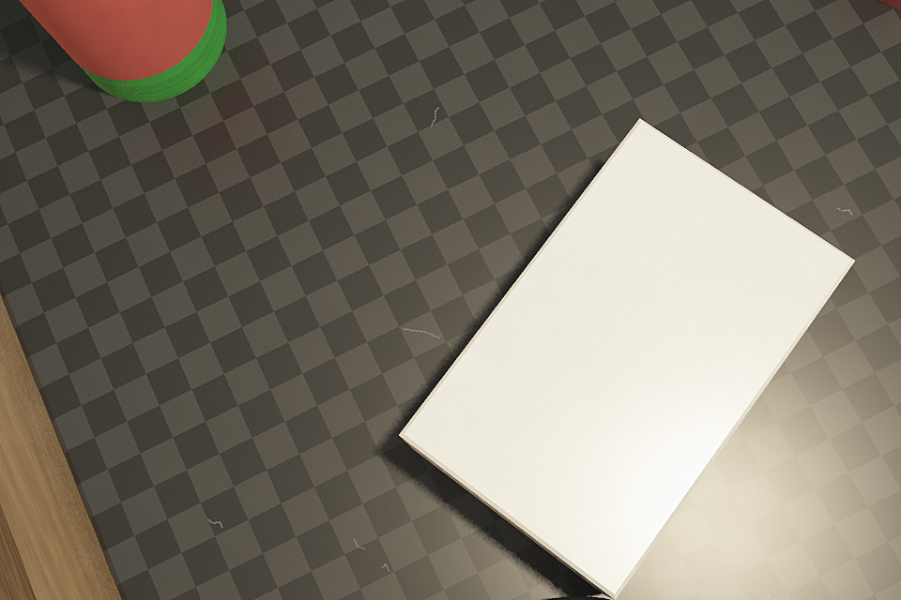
The block seen at 626,356 appears at a camera distance of 24.7 centimetres.
The direct distance between the point at 666,322 and the block seen at 626,356 works out to 1.2 centimetres.
The depth of the point at 740,417 is 24.3 centimetres.
